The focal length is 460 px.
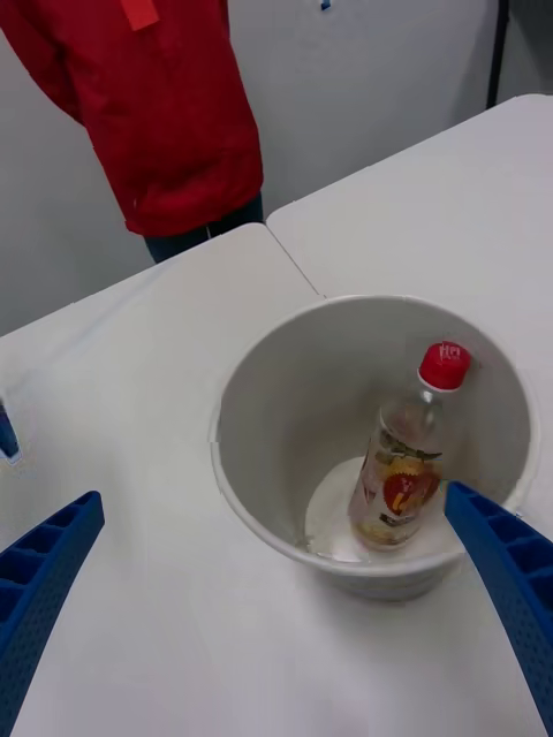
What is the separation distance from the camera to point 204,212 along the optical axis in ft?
3.599

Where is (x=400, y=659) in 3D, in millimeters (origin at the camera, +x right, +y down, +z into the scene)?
(113, 252, 393)

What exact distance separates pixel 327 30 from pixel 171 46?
0.762 m

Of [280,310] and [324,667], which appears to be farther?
[280,310]

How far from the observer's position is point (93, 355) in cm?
73.0

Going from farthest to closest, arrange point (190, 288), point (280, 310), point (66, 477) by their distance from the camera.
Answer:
point (190, 288) → point (280, 310) → point (66, 477)

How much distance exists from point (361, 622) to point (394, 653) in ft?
0.121

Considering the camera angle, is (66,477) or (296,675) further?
(66,477)

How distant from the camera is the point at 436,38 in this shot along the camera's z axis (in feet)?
4.910

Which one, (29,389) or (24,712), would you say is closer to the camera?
(24,712)

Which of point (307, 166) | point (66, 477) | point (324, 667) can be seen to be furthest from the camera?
point (307, 166)

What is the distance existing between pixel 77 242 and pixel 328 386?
1.439 m

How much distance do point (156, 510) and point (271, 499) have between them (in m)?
0.207

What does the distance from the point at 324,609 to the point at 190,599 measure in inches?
5.46

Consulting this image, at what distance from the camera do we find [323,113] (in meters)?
1.542

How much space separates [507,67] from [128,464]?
192.3 cm

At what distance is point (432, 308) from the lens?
33.2cm

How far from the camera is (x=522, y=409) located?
272 mm

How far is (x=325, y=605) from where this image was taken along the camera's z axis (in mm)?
433

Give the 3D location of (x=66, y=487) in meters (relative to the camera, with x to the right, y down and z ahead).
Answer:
(-0.267, 0.150, 0.584)

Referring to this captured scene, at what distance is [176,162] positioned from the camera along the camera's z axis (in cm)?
100.7

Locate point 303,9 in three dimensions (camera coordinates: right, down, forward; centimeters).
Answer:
(9.4, -107.7, 132.7)

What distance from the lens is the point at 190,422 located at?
0.602 meters
